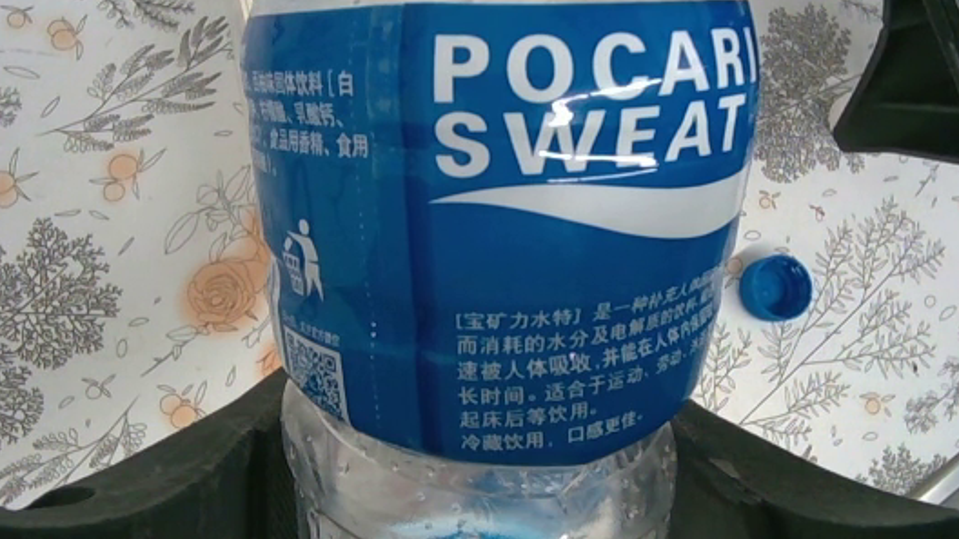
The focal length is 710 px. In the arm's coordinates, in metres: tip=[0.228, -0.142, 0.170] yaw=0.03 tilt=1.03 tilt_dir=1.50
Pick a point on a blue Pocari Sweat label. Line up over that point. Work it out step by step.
Blue Pocari Sweat label: pixel (500, 184)
Spot straight below the gripper: (473, 365)
Gap right in the image ≈ -0.011 m, after correcting for the viewing angle (in raw pixels, the point is right of the landing spot)
Gap up in the image ≈ 0.014 m
Image right, in the arm's axes = (cos(yaw), sin(yaw)) = (cos(0.03), sin(0.03)) = (1.000, 0.030)
Image up, in the arm's axes = (-sin(yaw), cos(yaw)) = (-0.030, 1.000)
Move = gap right × image right + gap up × image up = -0.011 × (1.000, 0.030) + 0.014 × (-0.030, 1.000) = (-0.011, 0.014) m
Goal = tip + move = (0.228, -0.142) + (-0.011, 0.014) = (0.217, -0.128) m
Length of the move = √((-0.011)² + 0.014²) = 0.018 m
Already lined up (within 0.02 m)? 0.018 < 0.02, so yes
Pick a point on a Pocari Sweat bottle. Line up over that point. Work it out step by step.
Pocari Sweat bottle: pixel (500, 57)
Spot straight below the gripper: (473, 365)
Gap right in the image ≈ -0.011 m, after correcting for the viewing angle (in raw pixels, the point is right of the landing spot)
Gap up in the image ≈ 0.025 m
Image right, in the arm's axes = (cos(yaw), sin(yaw)) = (cos(0.03), sin(0.03)) = (1.000, 0.030)
Image up, in the arm's axes = (-sin(yaw), cos(yaw)) = (-0.030, 1.000)
Move = gap right × image right + gap up × image up = -0.011 × (1.000, 0.030) + 0.025 × (-0.030, 1.000) = (-0.012, 0.025) m
Goal = tip + move = (0.228, -0.142) + (-0.012, 0.025) = (0.216, -0.117) m
Length of the move = √((-0.012)² + 0.025²) = 0.028 m
Already lined up (within 0.02 m)? 0.028 ≥ 0.02, so no
